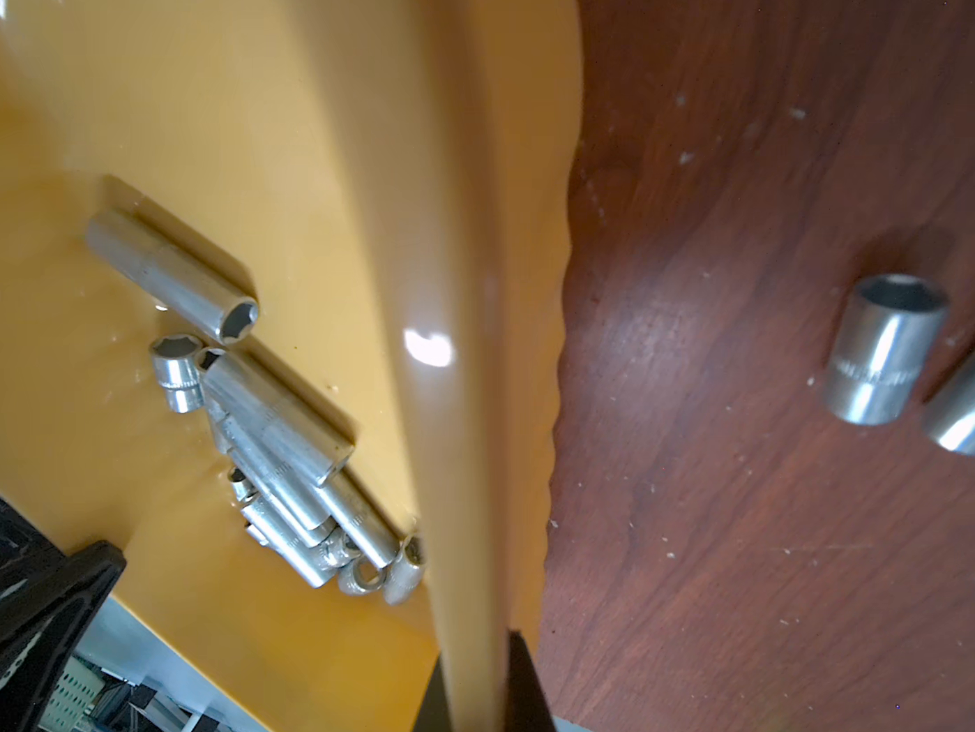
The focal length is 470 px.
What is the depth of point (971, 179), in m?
0.08
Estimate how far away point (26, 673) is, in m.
0.18
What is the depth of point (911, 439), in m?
0.11
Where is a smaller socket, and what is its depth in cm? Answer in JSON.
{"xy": [171, 350], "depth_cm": 16.9}
